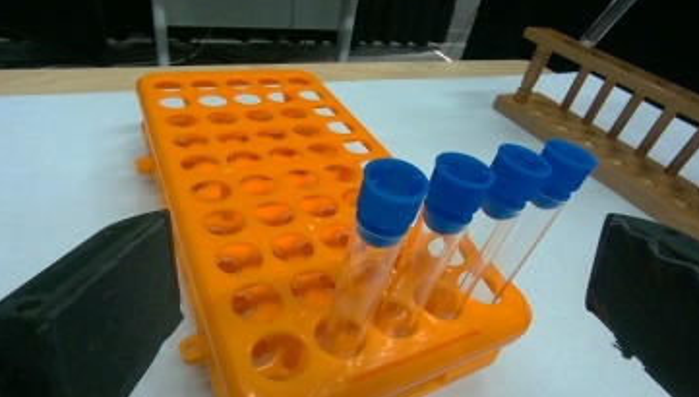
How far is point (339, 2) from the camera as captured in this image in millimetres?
1787

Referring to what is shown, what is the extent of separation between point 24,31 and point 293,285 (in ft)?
6.240

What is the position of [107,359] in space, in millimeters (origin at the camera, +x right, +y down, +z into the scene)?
(-38, 25, 64)

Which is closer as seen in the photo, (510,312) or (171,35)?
(510,312)

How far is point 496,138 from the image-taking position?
1.333 ft

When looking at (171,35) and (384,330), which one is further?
(171,35)

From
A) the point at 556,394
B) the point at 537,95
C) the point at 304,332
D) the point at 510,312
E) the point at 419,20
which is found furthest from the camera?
the point at 419,20

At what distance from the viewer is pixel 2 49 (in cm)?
163.7

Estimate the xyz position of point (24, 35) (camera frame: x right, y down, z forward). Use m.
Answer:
(-1.196, -0.598, 1.534)

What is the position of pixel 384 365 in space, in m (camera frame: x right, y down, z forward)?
(0.012, 0.056, 0.140)

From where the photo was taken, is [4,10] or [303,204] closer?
[303,204]

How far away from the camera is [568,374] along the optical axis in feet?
0.680

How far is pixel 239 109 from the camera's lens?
0.849 ft

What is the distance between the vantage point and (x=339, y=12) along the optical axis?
1.819m

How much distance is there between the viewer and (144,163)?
0.251 m

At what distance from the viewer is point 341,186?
21.6 cm

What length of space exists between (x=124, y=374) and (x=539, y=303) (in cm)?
23.2

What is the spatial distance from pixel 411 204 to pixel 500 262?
0.078 metres

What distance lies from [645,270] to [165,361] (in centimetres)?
17.5

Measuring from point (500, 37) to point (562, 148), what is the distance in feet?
4.832

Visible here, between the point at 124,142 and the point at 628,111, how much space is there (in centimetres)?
43.1

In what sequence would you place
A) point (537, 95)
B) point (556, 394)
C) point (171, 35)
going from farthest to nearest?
point (171, 35) > point (537, 95) > point (556, 394)

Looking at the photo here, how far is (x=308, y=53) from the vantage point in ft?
7.310
